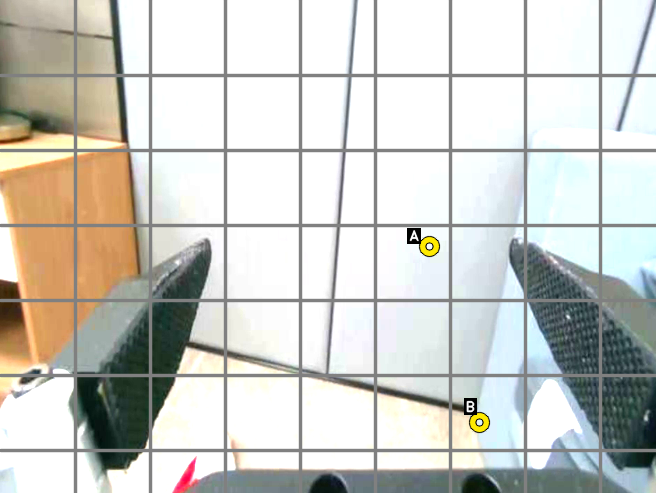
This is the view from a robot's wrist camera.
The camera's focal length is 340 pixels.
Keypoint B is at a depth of 847 mm.
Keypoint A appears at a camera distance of 832 mm.
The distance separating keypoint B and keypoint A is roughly 356 mm.
